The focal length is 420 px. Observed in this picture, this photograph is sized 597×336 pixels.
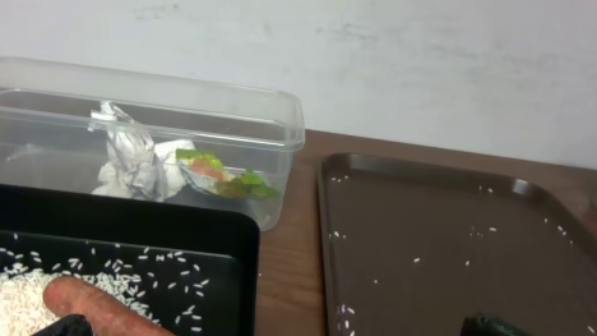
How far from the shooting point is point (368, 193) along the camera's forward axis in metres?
0.481

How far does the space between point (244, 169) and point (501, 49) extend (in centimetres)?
42.5

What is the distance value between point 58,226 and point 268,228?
0.596 feet

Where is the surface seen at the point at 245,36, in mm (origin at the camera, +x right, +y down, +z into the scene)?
(-72, -176, 564)

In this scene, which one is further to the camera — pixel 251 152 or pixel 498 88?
pixel 498 88

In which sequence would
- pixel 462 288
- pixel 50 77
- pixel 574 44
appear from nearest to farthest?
pixel 462 288 → pixel 50 77 → pixel 574 44

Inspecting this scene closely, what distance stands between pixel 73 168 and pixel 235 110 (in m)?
0.177

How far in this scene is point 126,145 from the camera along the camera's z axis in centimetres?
33.1

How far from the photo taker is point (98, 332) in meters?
0.248

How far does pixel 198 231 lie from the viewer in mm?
343

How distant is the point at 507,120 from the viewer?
0.626 meters

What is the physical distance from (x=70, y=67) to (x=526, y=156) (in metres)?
0.640

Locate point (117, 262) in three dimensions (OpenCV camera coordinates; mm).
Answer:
(-145, 76, 320)

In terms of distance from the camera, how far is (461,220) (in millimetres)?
463

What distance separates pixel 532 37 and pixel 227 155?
466mm

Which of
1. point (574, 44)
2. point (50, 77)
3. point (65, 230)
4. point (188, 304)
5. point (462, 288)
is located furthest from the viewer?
point (574, 44)

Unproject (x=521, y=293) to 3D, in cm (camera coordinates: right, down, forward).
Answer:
(19.7, 11.1, 37.1)

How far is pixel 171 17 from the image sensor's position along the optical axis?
0.550 m

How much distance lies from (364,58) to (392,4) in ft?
0.244

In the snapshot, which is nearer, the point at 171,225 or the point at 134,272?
the point at 134,272

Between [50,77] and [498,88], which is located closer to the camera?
[50,77]

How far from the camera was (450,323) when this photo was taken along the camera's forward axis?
0.325 metres

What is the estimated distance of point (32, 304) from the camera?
0.269 m
